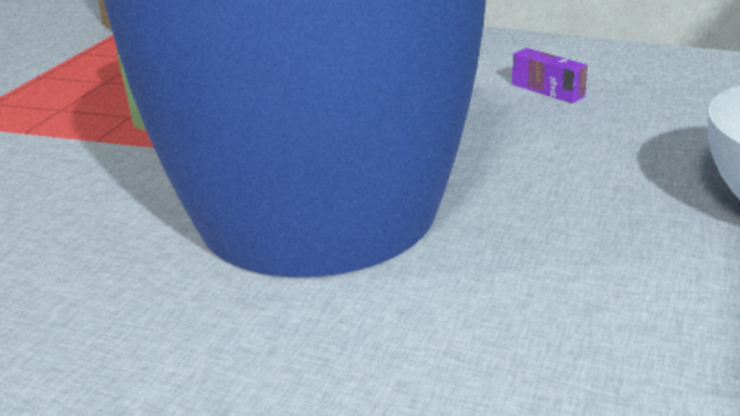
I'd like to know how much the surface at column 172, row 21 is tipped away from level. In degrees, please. 88
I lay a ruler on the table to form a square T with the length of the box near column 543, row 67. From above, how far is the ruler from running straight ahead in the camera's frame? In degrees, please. 47
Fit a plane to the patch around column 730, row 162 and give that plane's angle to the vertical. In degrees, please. 14
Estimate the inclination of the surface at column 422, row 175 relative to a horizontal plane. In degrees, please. 77
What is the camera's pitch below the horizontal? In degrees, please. 30
